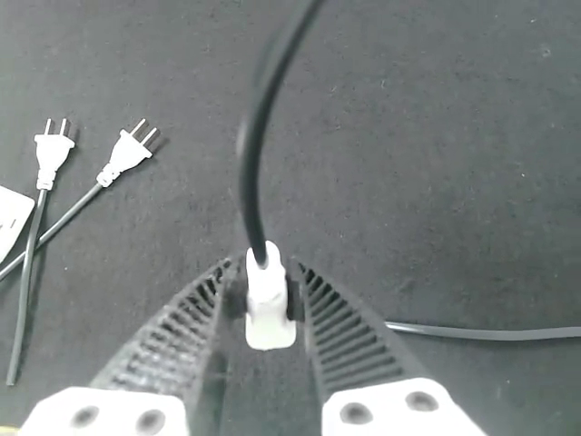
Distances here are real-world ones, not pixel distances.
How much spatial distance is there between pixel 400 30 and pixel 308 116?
86mm

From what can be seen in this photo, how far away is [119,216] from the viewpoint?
26.6cm

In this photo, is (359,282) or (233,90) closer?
(359,282)

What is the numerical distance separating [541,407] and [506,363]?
0.02m

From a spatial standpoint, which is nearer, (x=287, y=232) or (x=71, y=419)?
(x=71, y=419)

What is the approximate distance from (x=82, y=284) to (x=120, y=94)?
0.14 meters

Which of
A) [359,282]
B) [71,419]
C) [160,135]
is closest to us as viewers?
[71,419]

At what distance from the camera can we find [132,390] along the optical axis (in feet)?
0.27

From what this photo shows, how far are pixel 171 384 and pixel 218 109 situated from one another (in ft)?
0.74

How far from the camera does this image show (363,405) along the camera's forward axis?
0.08 m

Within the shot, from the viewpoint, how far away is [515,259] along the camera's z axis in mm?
214

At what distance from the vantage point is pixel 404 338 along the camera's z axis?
211mm

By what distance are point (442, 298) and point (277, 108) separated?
0.505 feet

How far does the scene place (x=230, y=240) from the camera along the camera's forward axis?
0.807 ft

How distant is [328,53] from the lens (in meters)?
0.28

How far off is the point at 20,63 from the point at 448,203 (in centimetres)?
34.1

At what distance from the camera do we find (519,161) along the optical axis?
23.2 cm

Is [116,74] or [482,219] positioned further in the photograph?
[116,74]

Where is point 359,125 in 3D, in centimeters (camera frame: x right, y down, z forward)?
(4.7, -5.5, 25.7)

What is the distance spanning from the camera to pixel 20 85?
32.3cm

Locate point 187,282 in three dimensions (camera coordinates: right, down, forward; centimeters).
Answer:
(-5.7, 4.0, 24.1)

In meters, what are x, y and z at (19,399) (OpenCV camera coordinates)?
(-0.152, 0.106, 0.235)

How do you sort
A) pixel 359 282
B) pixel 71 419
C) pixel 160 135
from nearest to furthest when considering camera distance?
pixel 71 419, pixel 359 282, pixel 160 135
